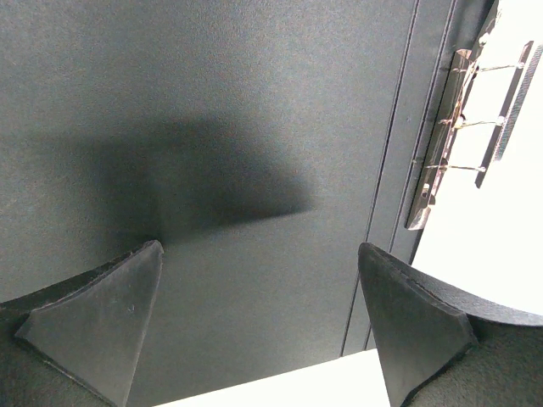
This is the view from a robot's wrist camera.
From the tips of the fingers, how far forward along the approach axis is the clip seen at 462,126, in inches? 2.3 inches
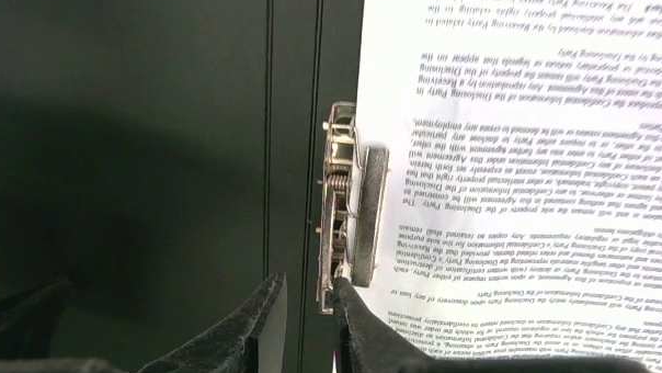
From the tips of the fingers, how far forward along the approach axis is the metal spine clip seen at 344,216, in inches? 2.0 inches
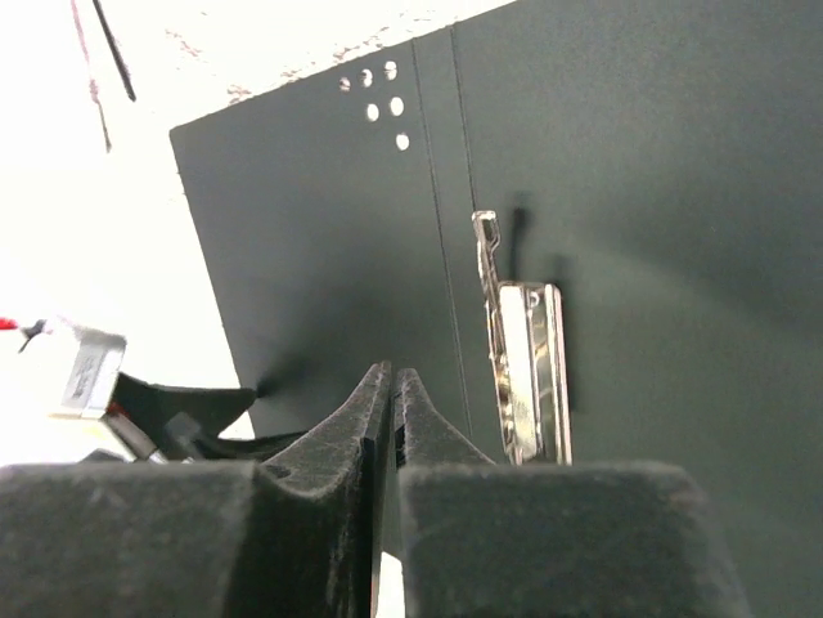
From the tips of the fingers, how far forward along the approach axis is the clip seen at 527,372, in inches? 1.4 inches
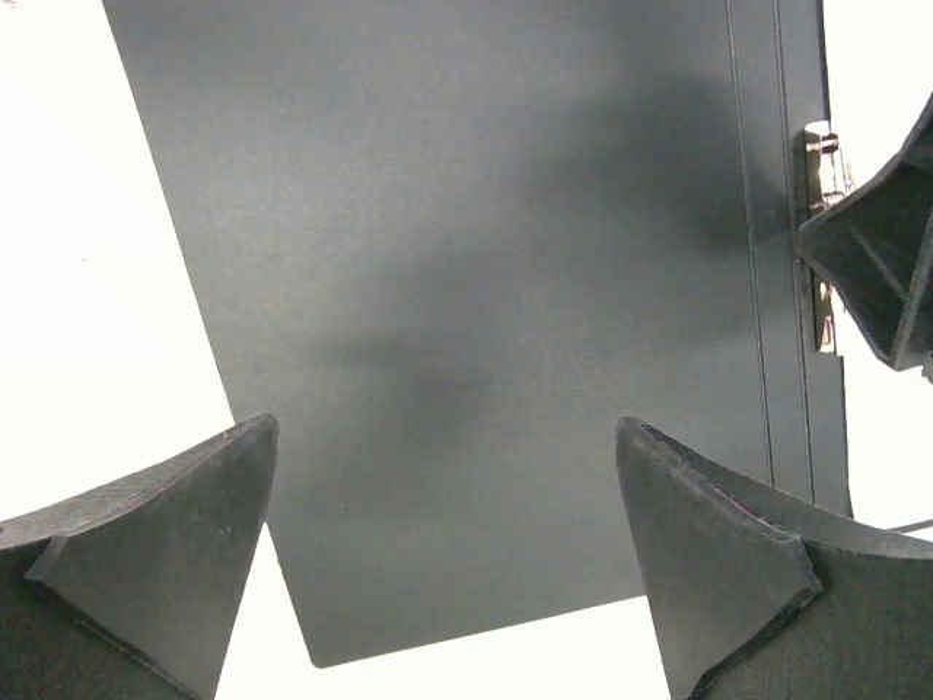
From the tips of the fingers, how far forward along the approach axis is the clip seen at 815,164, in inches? 5.2 inches
